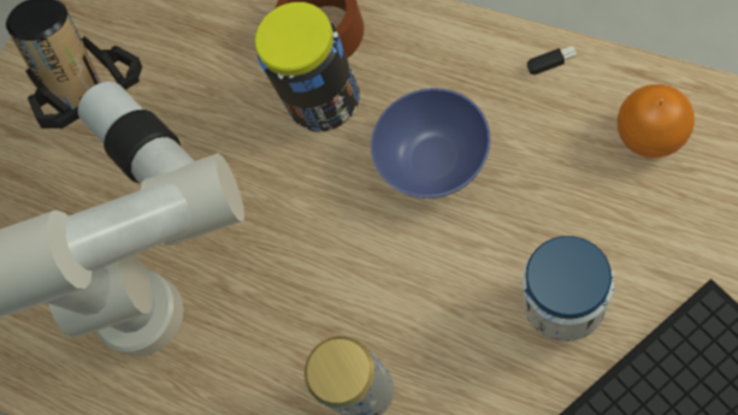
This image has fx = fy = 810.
the point at [149, 405] camera depth ... 88.3 centimeters
z offset the point at [680, 48] from the bowl seen at [430, 142] ... 89.9 centimeters
distance from the bowl seen at [430, 142] to the can seen at [52, 47] ... 42.5 centimeters
depth at the plug seen at [550, 60] ... 92.8 centimeters
the can seen at [52, 47] depth value ... 88.3 centimeters
